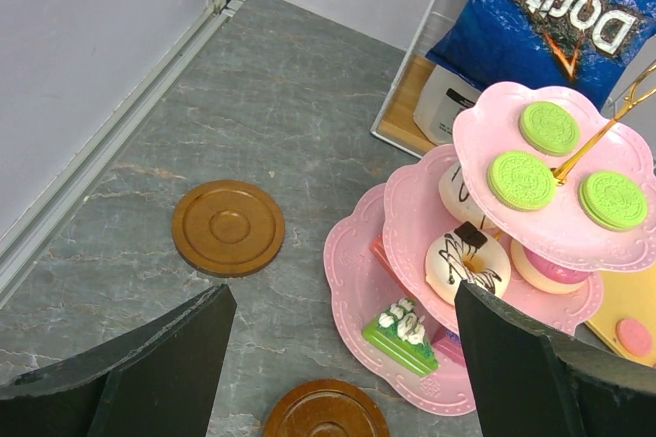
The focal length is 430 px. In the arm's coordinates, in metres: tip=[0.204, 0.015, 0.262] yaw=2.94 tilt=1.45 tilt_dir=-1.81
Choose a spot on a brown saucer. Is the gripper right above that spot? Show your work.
Brown saucer: at (325, 434)
Spot straight below the gripper: (265, 420)
Offset right in the picture ≈ 0.051 m
Offset up in the picture ≈ -0.009 m
Picture right, in the arm's axes = (cos(yaw), sin(yaw)) = (cos(2.94), sin(2.94)) = (-0.980, 0.200)
Picture up, in the arm's axes = (-sin(yaw), cos(yaw)) = (-0.200, -0.980)
Move = offset right × picture right + offset up × picture up = 0.051 × (-0.980, 0.200) + (-0.009) × (-0.200, -0.980) = (-0.048, 0.019) m
New position = tip + move = (0.204, 0.015) + (-0.048, 0.019) = (0.156, 0.034) m
Distance to move = √((-0.048)² + 0.019²) = 0.052 m
Lined up (within 0.02 m)? 0.052 ≥ 0.02, so no
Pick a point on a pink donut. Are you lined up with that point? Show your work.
Pink donut: at (558, 280)
Spot straight below the gripper: (265, 420)
Offset right in the picture ≈ 0.213 m
Offset up in the picture ≈ 0.095 m
Picture right, in the arm's axes = (cos(yaw), sin(yaw)) = (cos(2.94), sin(2.94)) = (-0.980, 0.200)
Picture up, in the arm's axes = (-sin(yaw), cos(yaw)) = (-0.200, -0.980)
Move = offset right × picture right + offset up × picture up = 0.213 × (-0.980, 0.200) + 0.095 × (-0.200, -0.980) = (-0.228, -0.051) m
New position = tip + move = (0.204, 0.015) + (-0.228, -0.051) = (-0.024, -0.036) m
Distance to move = √((-0.228)² + (-0.051)²) = 0.234 m
Lined up (within 0.02 m)? 0.234 ≥ 0.02, so no
